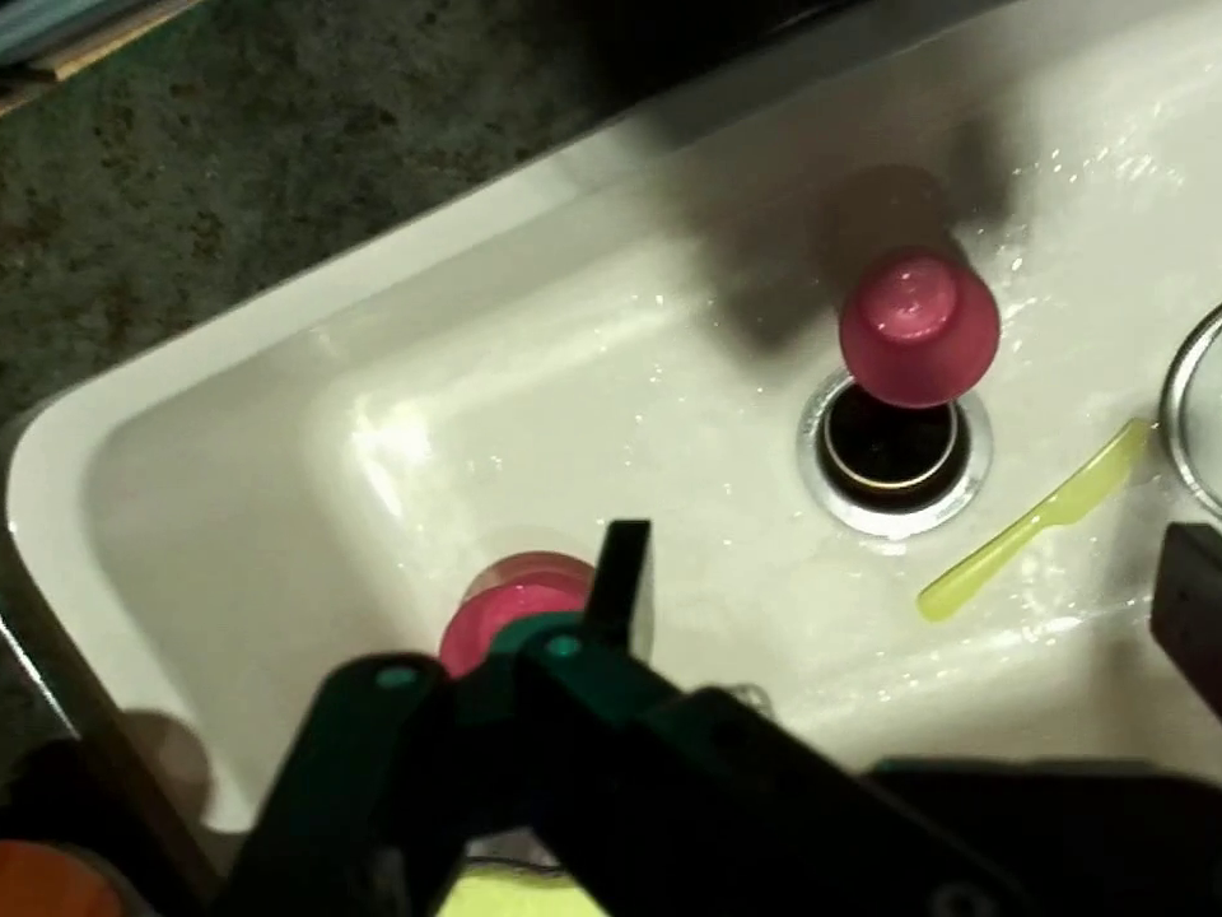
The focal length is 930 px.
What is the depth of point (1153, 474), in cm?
52.8
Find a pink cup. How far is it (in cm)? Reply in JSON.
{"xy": [917, 329], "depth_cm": 43.2}
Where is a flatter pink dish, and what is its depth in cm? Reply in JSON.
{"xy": [512, 610], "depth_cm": 58.3}
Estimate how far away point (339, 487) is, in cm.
58.7
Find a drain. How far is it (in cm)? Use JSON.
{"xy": [894, 459], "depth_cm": 55.1}
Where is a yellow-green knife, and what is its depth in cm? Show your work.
Position in the image: (1034, 521)
Edges: (925, 618), (1152, 431)
Apparent size = √((1152 - 925)² + (618 - 431)²) = 294 px
Real size ≈ 16.9 cm
Depth = focal length · real size / apparent size = 930 · 16.9 / 294 = 53.5 cm
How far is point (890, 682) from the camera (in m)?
0.59
